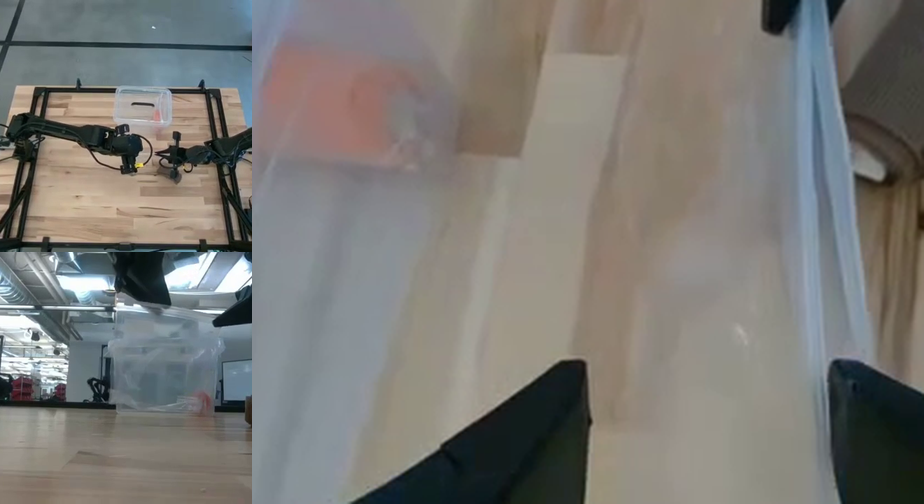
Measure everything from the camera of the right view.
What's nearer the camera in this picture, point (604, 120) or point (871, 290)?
point (871, 290)

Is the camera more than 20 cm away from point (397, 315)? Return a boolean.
True

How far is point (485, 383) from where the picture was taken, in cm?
29.1

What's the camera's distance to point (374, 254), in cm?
32.0

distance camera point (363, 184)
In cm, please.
33.3

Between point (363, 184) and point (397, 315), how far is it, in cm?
6.6

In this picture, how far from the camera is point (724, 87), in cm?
30.9

